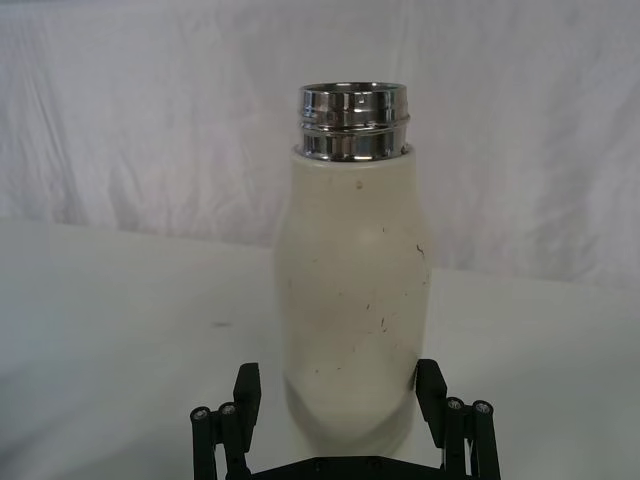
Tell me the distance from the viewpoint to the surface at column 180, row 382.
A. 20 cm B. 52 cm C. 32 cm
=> C
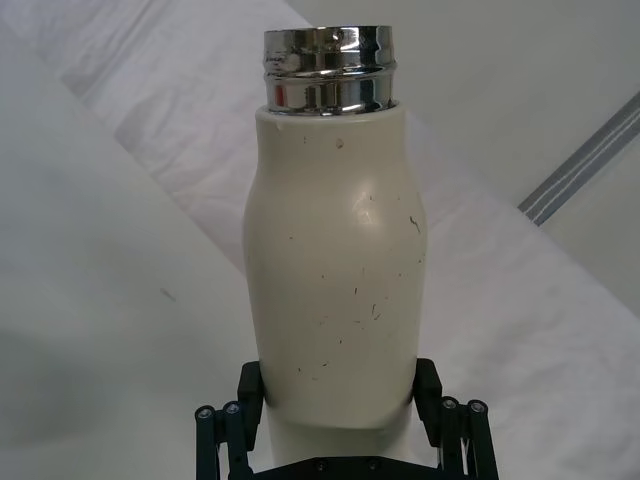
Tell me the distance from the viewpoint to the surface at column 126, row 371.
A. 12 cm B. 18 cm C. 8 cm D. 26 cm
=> D
